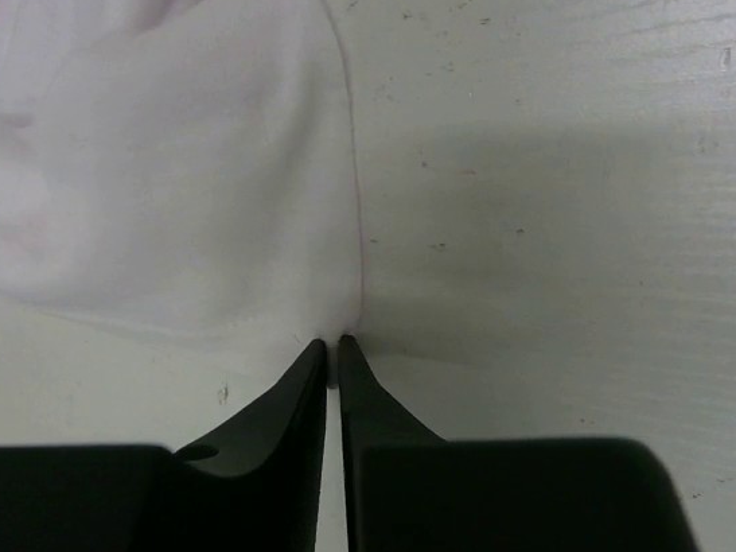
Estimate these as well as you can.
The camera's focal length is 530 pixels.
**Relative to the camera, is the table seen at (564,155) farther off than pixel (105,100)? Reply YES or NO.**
NO

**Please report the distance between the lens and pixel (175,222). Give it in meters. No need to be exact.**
0.16 m

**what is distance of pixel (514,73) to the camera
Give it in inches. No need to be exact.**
4 in

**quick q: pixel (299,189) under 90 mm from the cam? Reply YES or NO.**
NO

